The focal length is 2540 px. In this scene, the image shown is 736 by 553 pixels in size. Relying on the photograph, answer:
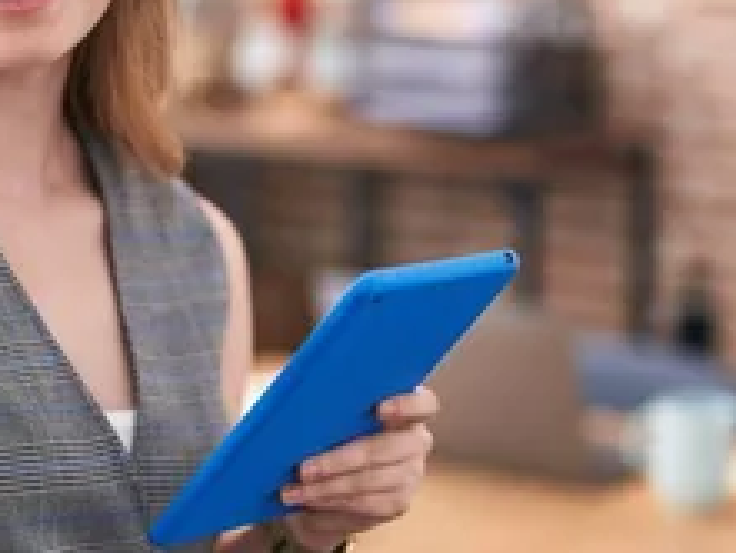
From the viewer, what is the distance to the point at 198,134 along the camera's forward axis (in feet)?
16.9

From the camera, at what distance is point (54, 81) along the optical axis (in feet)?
5.92

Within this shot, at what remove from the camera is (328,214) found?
5.60 metres

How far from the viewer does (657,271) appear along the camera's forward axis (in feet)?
16.9

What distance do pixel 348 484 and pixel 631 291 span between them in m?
3.43

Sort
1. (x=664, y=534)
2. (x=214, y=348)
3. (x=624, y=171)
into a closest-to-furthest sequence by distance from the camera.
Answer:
(x=214, y=348), (x=664, y=534), (x=624, y=171)

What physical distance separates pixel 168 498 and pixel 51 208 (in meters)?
0.23

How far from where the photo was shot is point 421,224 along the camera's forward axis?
18.0ft

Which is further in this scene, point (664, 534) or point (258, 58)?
point (258, 58)

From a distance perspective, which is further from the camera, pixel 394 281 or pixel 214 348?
pixel 214 348

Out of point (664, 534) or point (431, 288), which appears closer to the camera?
point (431, 288)

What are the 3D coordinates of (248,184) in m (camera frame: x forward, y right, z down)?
(5.61, -0.26, -0.20)

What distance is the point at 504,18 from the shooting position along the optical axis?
4.82m

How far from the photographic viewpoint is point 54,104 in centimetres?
181

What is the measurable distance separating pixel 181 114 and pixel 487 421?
1955mm

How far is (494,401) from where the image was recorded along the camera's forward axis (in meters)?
3.38

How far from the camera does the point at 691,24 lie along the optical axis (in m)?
5.02

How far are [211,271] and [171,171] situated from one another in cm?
8

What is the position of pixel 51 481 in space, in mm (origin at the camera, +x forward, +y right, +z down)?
(1654, -207, 134)

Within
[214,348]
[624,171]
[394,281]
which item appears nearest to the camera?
[394,281]

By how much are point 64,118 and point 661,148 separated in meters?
3.31

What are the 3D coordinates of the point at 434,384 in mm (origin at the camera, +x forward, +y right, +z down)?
(3364, 87, 143)

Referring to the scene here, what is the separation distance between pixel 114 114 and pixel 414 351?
32 centimetres
